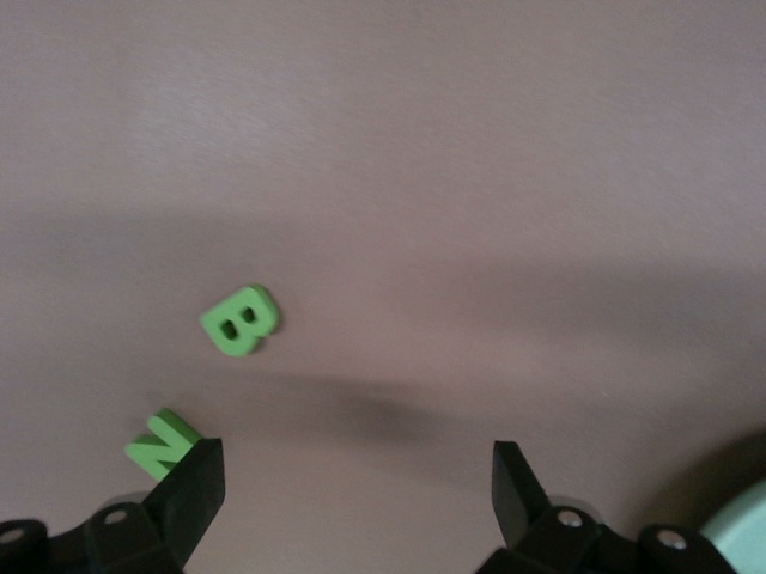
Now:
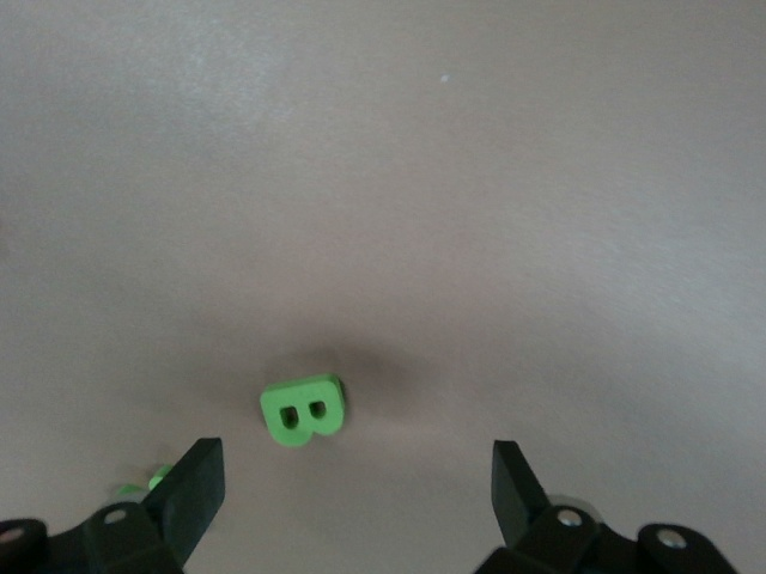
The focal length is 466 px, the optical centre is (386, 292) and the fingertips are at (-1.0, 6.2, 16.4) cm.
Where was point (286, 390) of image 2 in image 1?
[218, 307]
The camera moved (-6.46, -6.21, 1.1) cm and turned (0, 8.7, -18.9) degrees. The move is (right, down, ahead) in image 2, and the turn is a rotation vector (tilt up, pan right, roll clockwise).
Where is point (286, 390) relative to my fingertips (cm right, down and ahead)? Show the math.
Same point in image 1: (218, 307)
Lens distortion: small
Corrected for the turn = (218, 307) rotated by (0, -8.7, 18.9) degrees = (139, 237)
Parallax in y = 237 − 390 = -153 px
Pixels from centre = 237 − 292 = -55 px
Depth = (focal length × move down − pixels from centre × move ahead) / parallax = (466 × (-6.21) − (-55) × 1.1) / (-153) = (-2893.86 − (-60.5)) / (-153) = -2833.36 / (-153) = 18.5 cm
Right of the camera = (x − centre x) × depth / focal length = (286 − 386) × 18.5 / 466 = -4.0 cm
Down from the camera = (y − centre y) × depth / focal length = (390 − 292) × 18.5 / 466 = 3.9 cm
Offset = (right, down, depth) − fingertips = (-4.0, 3.9, 18.5) − (-1.0, 6.2, 16.4) = (-3.0, -2.3, 2.1) cm
If I closed now, would that point be between the fingertips? no
